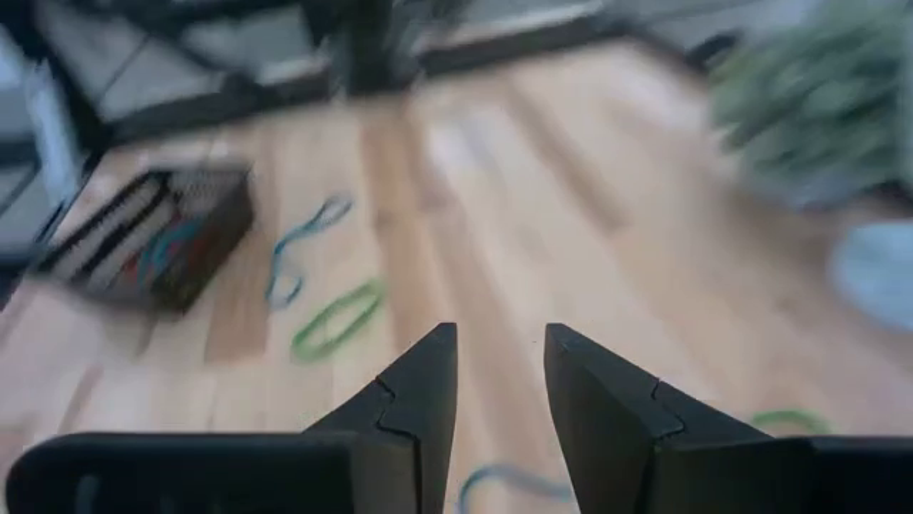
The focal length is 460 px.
Prompt: Let's figure out how wide the black basket is. (in mm)
Response: 148

